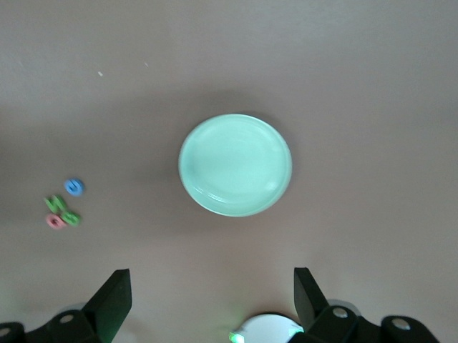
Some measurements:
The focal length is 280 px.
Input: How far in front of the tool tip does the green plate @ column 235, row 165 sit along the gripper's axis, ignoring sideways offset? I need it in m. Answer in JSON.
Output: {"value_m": 0.360}
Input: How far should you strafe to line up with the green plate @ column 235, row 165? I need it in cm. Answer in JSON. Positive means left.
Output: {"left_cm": -2.3}
